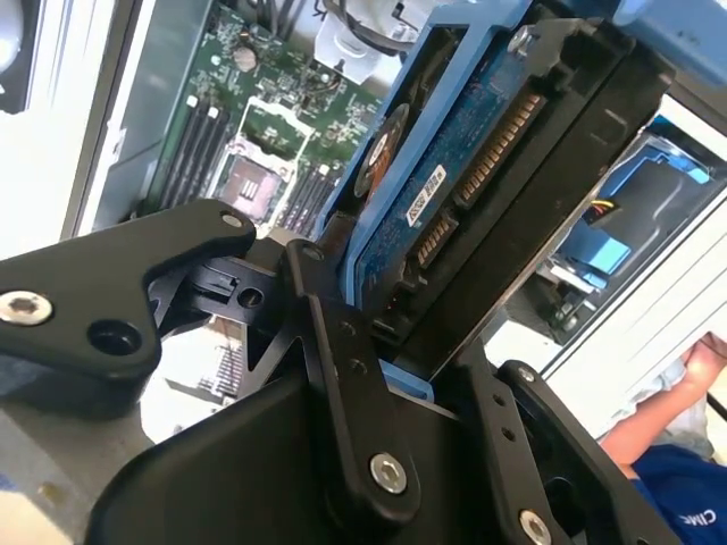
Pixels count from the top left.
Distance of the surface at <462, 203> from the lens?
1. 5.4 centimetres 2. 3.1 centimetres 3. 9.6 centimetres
3
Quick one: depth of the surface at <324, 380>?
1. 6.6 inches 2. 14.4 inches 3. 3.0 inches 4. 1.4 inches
3
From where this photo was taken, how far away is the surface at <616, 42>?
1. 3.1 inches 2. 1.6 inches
1
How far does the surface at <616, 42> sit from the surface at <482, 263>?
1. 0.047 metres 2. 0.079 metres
1
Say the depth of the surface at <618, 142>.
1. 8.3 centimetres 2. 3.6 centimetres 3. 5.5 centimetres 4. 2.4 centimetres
1
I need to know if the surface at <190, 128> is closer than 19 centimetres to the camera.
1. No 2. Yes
1
